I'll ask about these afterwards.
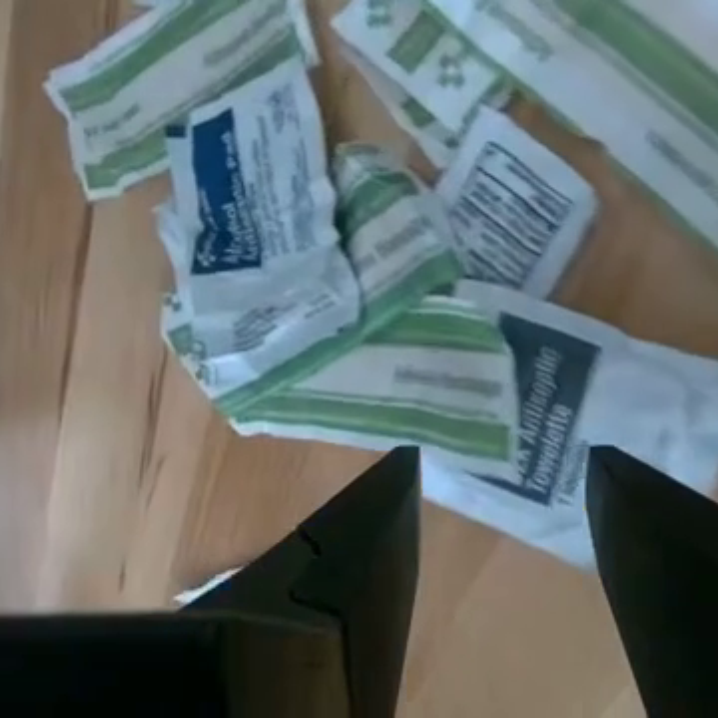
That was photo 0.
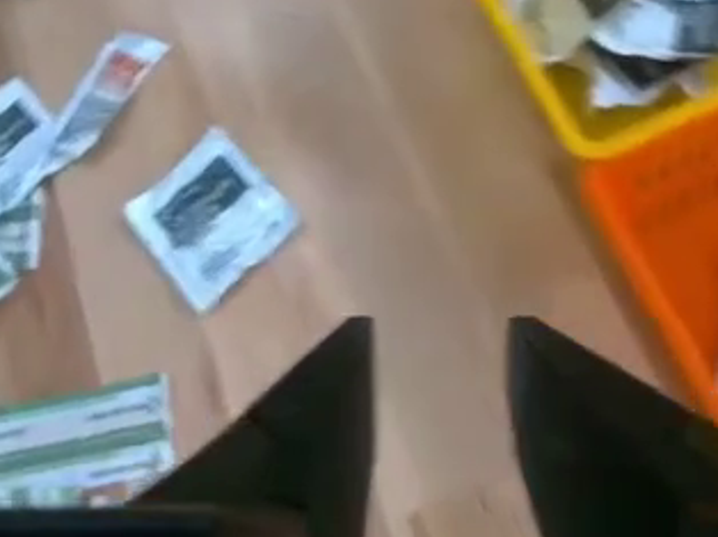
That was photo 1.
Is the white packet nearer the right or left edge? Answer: Left
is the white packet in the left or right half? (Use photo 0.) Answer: Right
